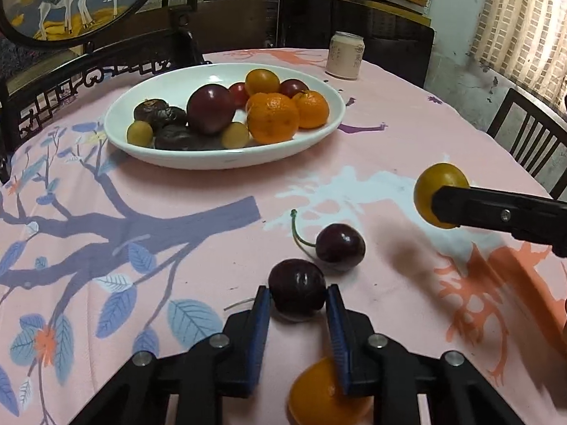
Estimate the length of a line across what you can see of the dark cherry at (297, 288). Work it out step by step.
Real span ≈ 3.1 cm
Endpoints: (290, 259), (306, 319)
Apparent span = √((306 - 290)² + (319 - 259)²) = 62 px
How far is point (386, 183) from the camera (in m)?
0.217
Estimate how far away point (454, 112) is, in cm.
39.4
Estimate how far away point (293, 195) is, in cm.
19.1
